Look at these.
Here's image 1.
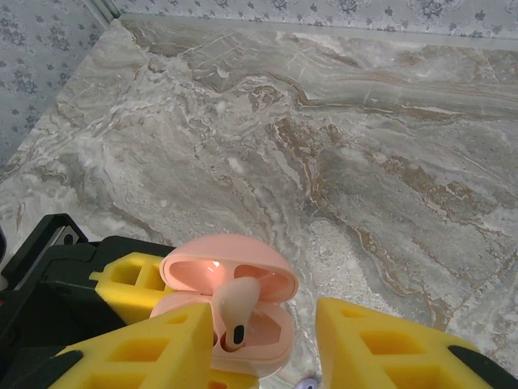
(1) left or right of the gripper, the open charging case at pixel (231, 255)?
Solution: Left.
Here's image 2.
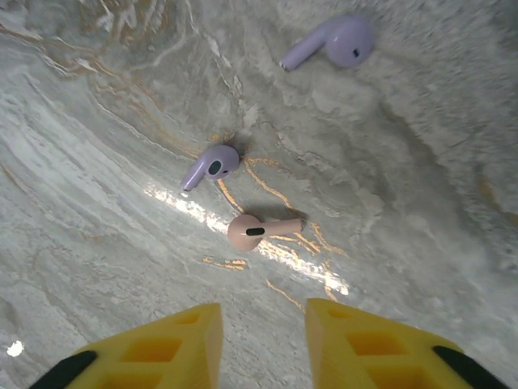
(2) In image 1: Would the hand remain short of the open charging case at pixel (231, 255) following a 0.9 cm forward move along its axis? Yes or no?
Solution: Yes.
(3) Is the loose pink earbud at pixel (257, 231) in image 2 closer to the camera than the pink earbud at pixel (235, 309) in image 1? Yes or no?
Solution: No.
